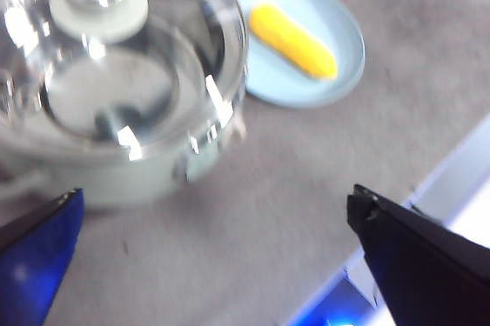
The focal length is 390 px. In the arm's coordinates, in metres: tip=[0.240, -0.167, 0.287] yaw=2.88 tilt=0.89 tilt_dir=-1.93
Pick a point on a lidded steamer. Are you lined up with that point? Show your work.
Lidded steamer: pixel (90, 67)
Where the gripper would land if lowered vertically: (183, 304)
Gap right in the image ~ -0.109 m
Gap up in the image ~ 0.220 m
Image right, in the arm's axes = (cos(yaw), sin(yaw)) = (cos(2.88), sin(2.88)) = (-0.966, 0.259)
Image up, in the arm's axes = (-sin(yaw), cos(yaw)) = (-0.259, -0.966)
Move = gap right * image right + gap up * image up = -0.109 * (-0.966, 0.259) + 0.220 * (-0.259, -0.966) = (0.048, -0.241) m
Target = tip + move = (0.240, -0.167) + (0.048, -0.241) = (0.288, -0.408) m
Distance to move = sqrt(0.048**2 + (-0.241)**2) = 0.246 m
Lined up (within 0.02 m)? 0.246 >= 0.02, so no
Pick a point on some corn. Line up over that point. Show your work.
Corn: pixel (291, 41)
Where the gripper would land if lowered vertically: (183, 304)
Gap right in the image ~ 0.117 m
Gap up in the image ~ 0.287 m
Image right, in the arm's axes = (cos(yaw), sin(yaw)) = (cos(2.88), sin(2.88)) = (-0.966, 0.259)
Image up, in the arm's axes = (-sin(yaw), cos(yaw)) = (-0.259, -0.966)
Move = gap right * image right + gap up * image up = 0.117 * (-0.966, 0.259) + 0.287 * (-0.259, -0.966) = (-0.187, -0.247) m
Target = tip + move = (0.240, -0.167) + (-0.187, -0.247) = (0.053, -0.414) m
Distance to move = sqrt((-0.187)**2 + (-0.247)**2) = 0.310 m
Lined up already (within 0.02 m)? 0.310 >= 0.02, so no
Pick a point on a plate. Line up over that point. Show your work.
Plate: pixel (346, 70)
Where the gripper would land if lowered vertically: (183, 304)
Gap right in the image ~ 0.189 m
Gap up in the image ~ 0.262 m
Image right, in the arm's axes = (cos(yaw), sin(yaw)) = (cos(2.88), sin(2.88)) = (-0.966, 0.259)
Image up, in the arm's axes = (-sin(yaw), cos(yaw)) = (-0.259, -0.966)
Move = gap right * image right + gap up * image up = 0.189 * (-0.966, 0.259) + 0.262 * (-0.259, -0.966) = (-0.250, -0.204) m
Target = tip + move = (0.240, -0.167) + (-0.250, -0.204) = (-0.010, -0.371) m
Distance to move = sqrt((-0.250)**2 + (-0.204)**2) = 0.323 m
Lined up already (within 0.02 m)? 0.323 >= 0.02, so no
